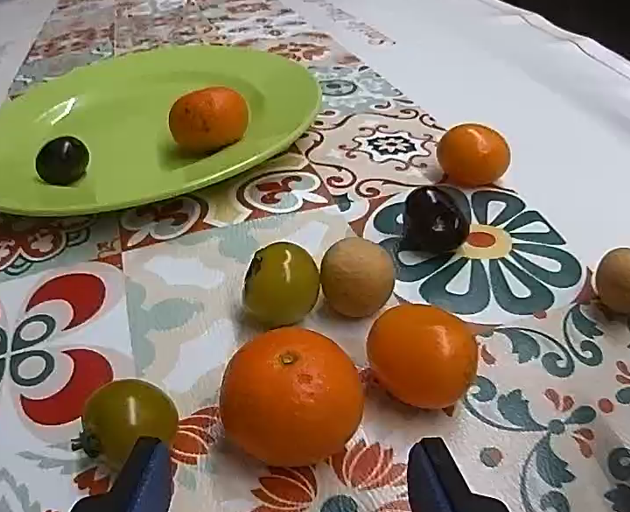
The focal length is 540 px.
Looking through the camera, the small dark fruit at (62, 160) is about 9.8 inches away.
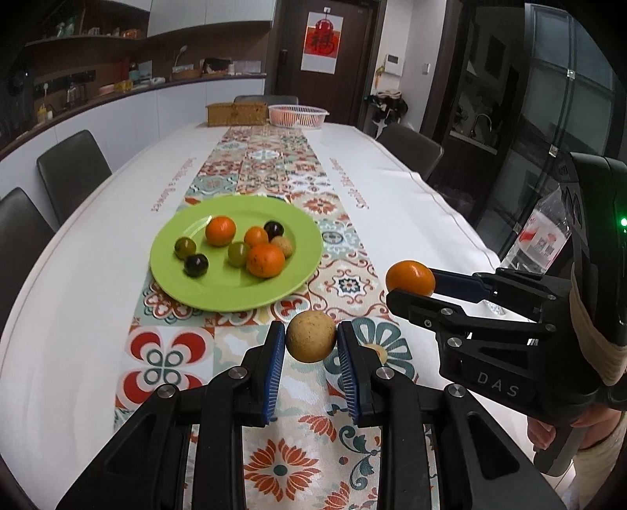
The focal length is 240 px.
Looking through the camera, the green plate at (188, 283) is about 9.2 inches away.
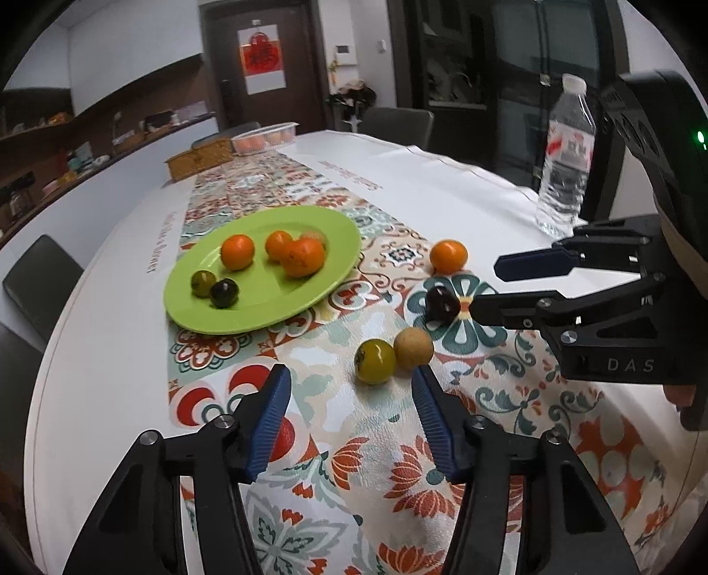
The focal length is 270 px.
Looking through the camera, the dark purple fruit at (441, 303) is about 7.6 inches away.
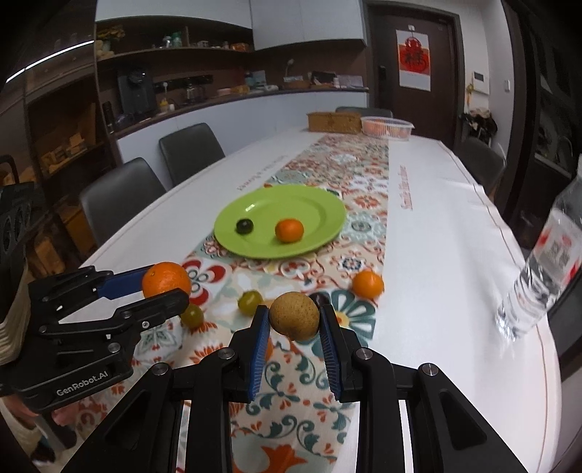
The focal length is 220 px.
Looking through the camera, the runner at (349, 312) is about 9.2 inches away.
